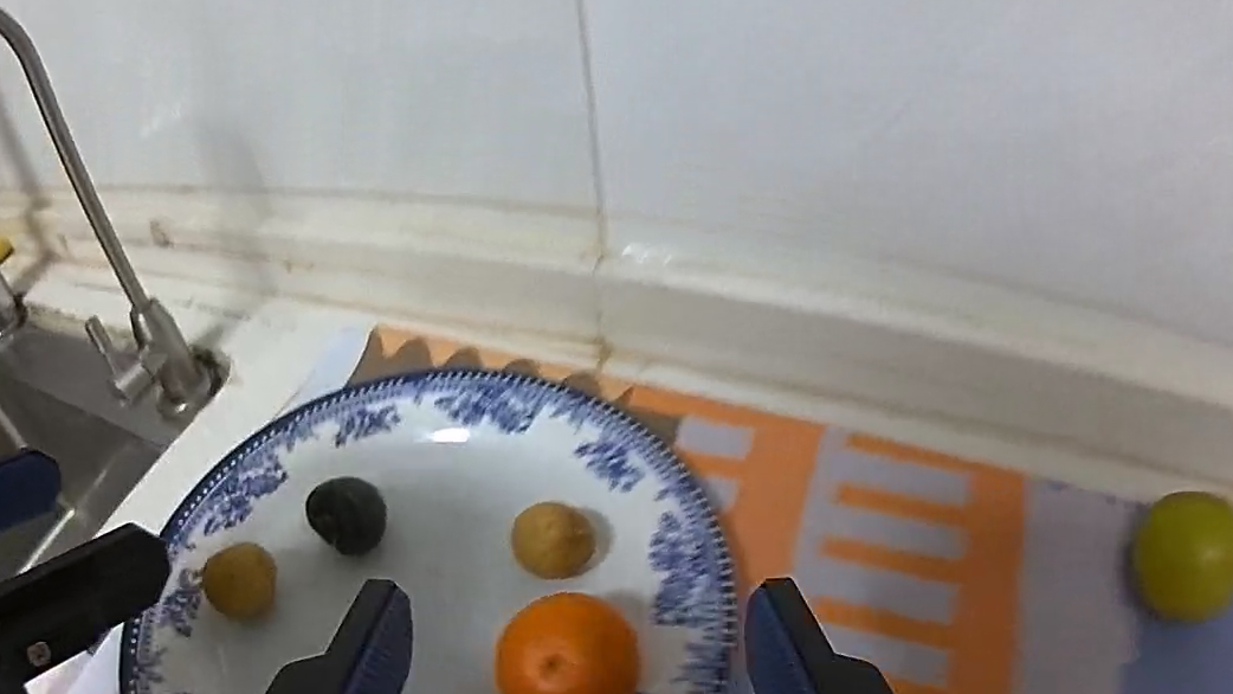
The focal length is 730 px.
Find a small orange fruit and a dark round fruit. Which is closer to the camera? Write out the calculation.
Small orange fruit: at (569, 648), depth ≈ 19.2 cm
Dark round fruit: at (346, 514), depth ≈ 24.8 cm
Compare the depths: 19.2 < 24.8
Closer to the camera: small orange fruit
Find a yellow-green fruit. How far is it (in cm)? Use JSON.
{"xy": [1194, 541], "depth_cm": 17.6}
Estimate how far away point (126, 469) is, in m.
0.330
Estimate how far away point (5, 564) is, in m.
0.288
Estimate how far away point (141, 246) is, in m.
0.431
